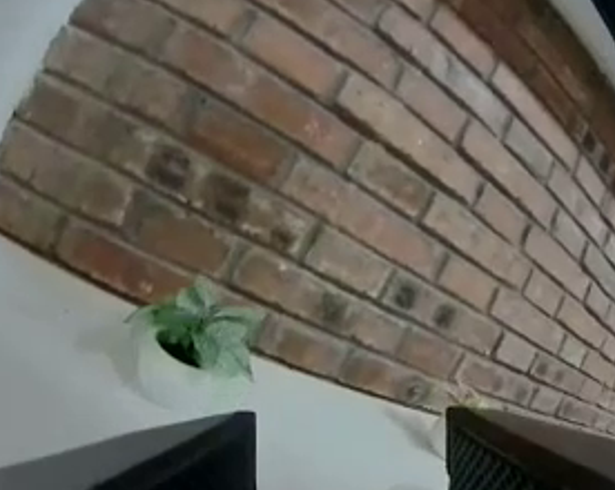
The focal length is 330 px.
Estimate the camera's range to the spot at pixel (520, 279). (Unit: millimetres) It's 473 millimetres away.
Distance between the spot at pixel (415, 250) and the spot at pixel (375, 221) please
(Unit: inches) 2.8 inches or so.
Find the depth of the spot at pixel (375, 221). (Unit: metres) I'd say 0.399 metres.
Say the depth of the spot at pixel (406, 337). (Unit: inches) It's about 17.1 inches away.
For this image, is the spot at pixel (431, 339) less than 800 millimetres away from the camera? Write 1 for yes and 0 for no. 1
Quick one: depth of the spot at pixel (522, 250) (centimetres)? 46.6 centimetres, roughly.
